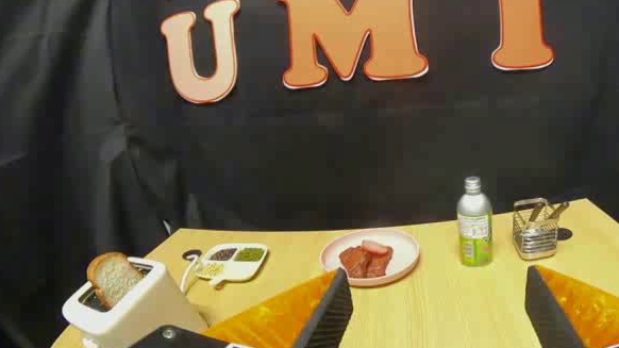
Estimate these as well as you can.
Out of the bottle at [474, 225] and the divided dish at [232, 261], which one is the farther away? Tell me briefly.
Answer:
That would be the divided dish.
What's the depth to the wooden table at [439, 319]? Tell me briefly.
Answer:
Looks like 18.2 in.
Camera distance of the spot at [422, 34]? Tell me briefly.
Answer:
Somewhere near 27.4 in.
